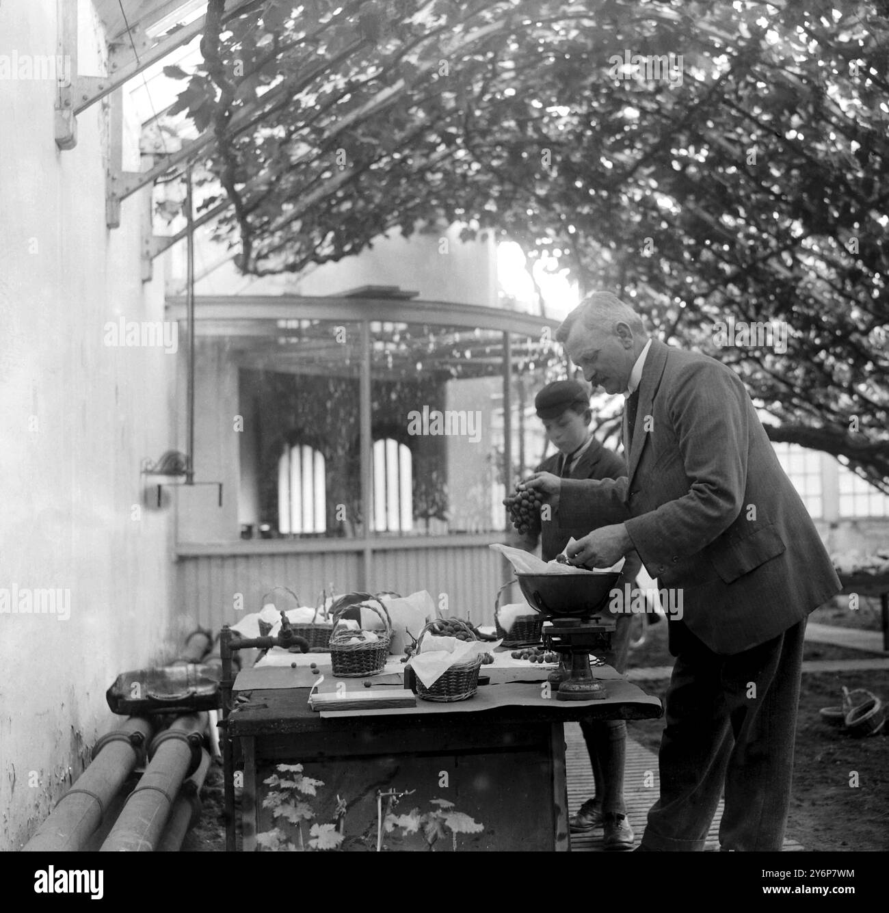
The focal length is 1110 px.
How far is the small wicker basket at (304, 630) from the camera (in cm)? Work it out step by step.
Opposite edges: (258, 620), (329, 643)
Physical span ≈ 29.9 cm
Span in pixels = √((329 − 258)² + (643 − 620)²) = 75 px
Depth = focal length × physical span / span in pixels = 1110 × 29.9 / 75 = 442.5 cm
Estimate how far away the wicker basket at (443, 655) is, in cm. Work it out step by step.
Opposite edges: (447, 619), (447, 702)
Physical span ≈ 23.3 cm
Span in pixels = 702 − 619 = 83 px
Depth = focal length × physical span / span in pixels = 1110 × 23.3 / 83 = 311.6 cm
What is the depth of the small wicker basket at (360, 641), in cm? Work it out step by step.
Opposite edges: (361, 593), (360, 677)
Physical span ≈ 27.6 cm
Span in pixels = √((361 − 360)² + (677 − 593)²) = 84 px
Depth = focal length × physical span / span in pixels = 1110 × 27.6 / 84 = 364.7 cm
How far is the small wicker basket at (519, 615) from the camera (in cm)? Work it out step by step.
Opposite edges: (512, 580), (512, 648)
Physical span ≈ 25.6 cm
Span in pixels = 648 − 580 = 68 px
Depth = focal length × physical span / span in pixels = 1110 × 25.6 / 68 = 417.9 cm
